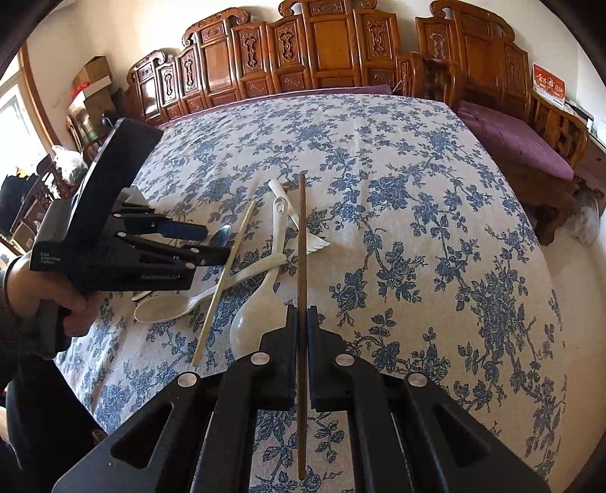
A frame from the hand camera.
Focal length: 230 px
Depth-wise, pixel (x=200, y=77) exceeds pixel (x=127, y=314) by 889mm.
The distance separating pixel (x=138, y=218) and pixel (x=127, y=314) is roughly 113mm.
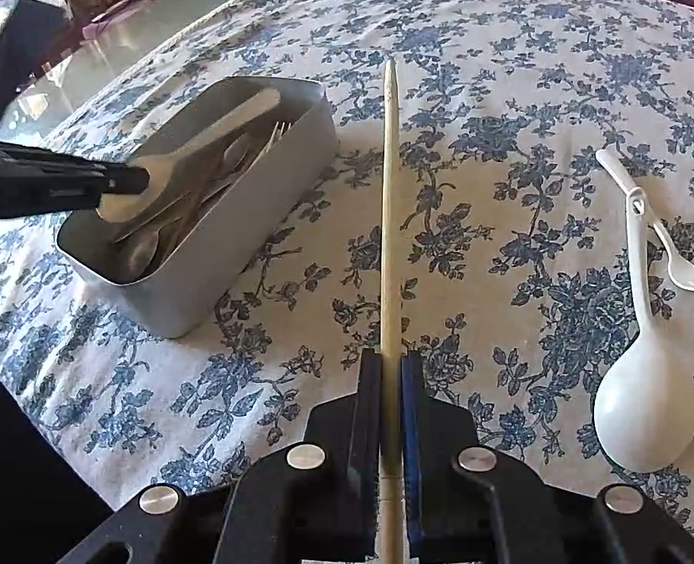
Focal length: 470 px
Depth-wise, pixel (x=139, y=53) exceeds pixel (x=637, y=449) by 494mm.
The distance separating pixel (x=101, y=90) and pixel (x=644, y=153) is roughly 693mm.
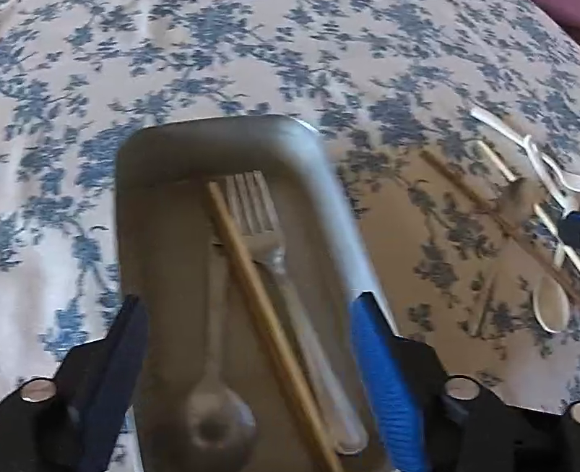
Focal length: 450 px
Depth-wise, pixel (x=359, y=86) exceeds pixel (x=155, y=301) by 135mm.
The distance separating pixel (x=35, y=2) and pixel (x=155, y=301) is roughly 415mm.
